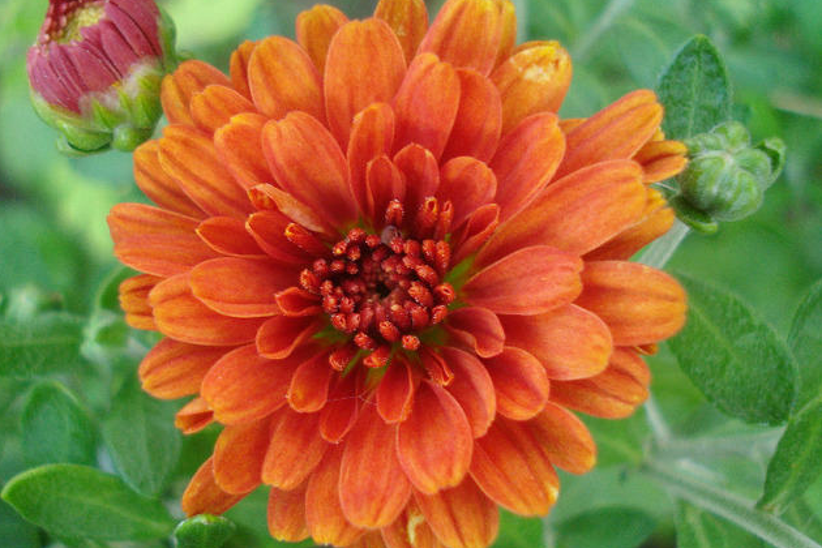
Say the depth of the small bud cluster @ <726, 176>. Use a full sentence.
The small bud cluster @ <726, 176> is at a depth of 4.3 inches.

Please report the distance between the lens and the unopened bud @ <99, 63>. Use a full sentence.
In camera coordinates, the unopened bud @ <99, 63> has a depth of 4.6 inches.

Based on this photo, what's the distance between the orange petal @ <574, 212> and the flower center @ <381, 289>? Use a full sentence.
The distance from the orange petal @ <574, 212> to the flower center @ <381, 289> is 0.9 inches.

What depth would a depth sensor at the camera report for the orange petal @ <574, 212>? Use a full sentence.
The camera sees the orange petal @ <574, 212> at a depth of 4.0 inches.

Depth of the flower center @ <381, 289> from the viewer? Use a full sentence.
The flower center @ <381, 289> appears at a camera distance of 4.6 inches.

How far is the green leaf @ <85, 504> from me, looking through this camera? Use a full sentence.
The camera sees the green leaf @ <85, 504> at a depth of 4.8 inches.

How far is point <0, 270> from me, looking through this camera? Use a full sentence.
The distance from the camera to point <0, 270> comes out to 6.1 inches.

i need the depth for point <315, 471>
Use a full sentence.
Point <315, 471> appears at a camera distance of 4.2 inches.

